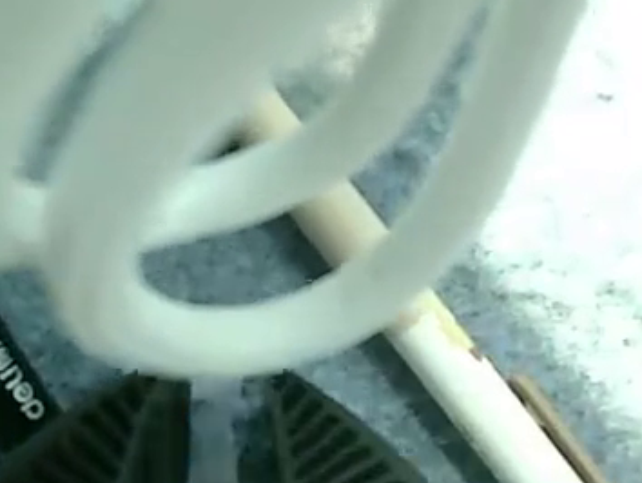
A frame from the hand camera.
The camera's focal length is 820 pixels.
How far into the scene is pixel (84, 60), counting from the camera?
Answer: 12.8 centimetres
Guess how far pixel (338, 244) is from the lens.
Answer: 13.3 centimetres
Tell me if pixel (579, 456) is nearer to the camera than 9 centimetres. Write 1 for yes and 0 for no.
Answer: 0
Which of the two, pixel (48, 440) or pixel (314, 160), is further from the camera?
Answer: pixel (314, 160)
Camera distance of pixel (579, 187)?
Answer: 14.6 centimetres
